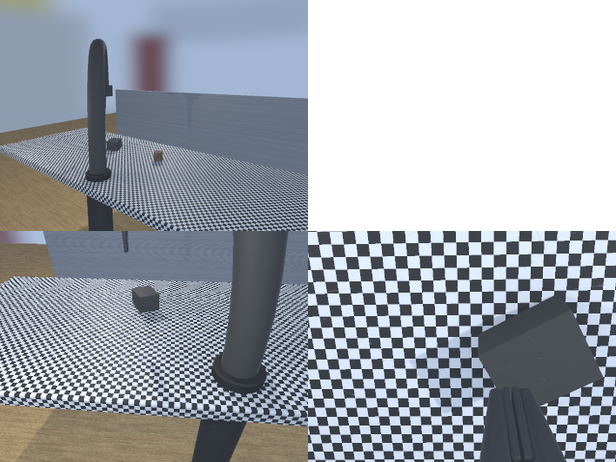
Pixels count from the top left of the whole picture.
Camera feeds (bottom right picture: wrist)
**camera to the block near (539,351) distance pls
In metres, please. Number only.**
0.232

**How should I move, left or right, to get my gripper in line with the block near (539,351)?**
right

